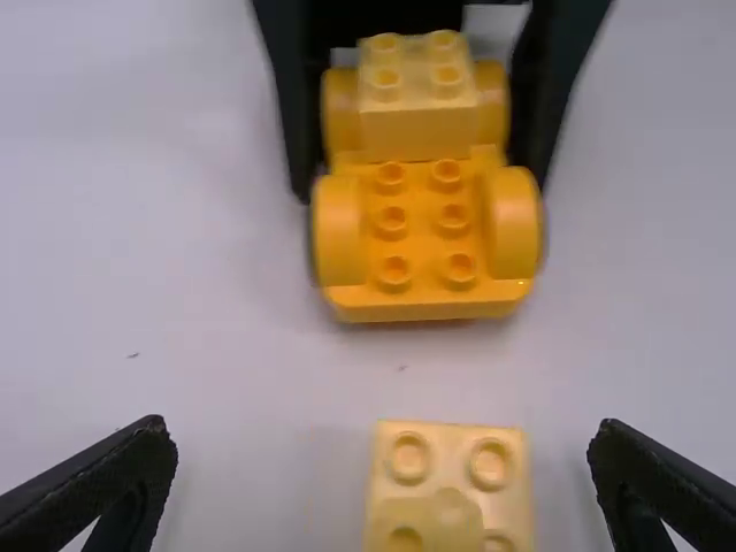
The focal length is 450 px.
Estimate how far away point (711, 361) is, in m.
0.120
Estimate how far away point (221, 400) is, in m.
0.120
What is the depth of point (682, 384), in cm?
11.7
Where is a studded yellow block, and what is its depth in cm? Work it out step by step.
Location: (451, 485)
Edge pixels: (369, 486), (530, 486)
Span in pixels = 530 - 369 = 161 px
Actual span ≈ 3.2 cm
Depth = focal length × actual span / span in pixels = 450 × 3.2 / 161 = 8.9 cm
